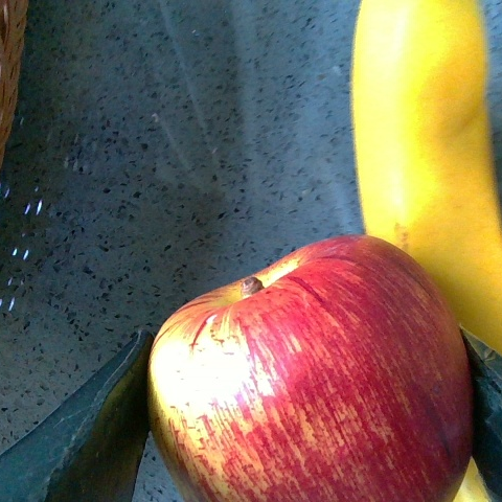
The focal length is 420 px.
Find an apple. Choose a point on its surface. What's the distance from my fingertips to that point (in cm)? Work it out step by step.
Where the fingertips would meet: pixel (298, 344), depth: about 10.2 cm
Apple: pixel (310, 381), depth: about 6.7 cm
Ahead = object depth - fingertip depth = 6.7 - 10.2 = -3.5 cm
Right of the fingertips: about -0.1 cm
Down from the fingertips: about -0.1 cm
Total distance = sqrt(ahead^2 + right^2 + down^2) = sqrt((-3.5)^2 + (-0.1)^2 + (-0.1)^2) = 3.5 cm
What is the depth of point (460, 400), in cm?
7.7
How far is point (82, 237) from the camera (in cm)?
15.8
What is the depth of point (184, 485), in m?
0.08
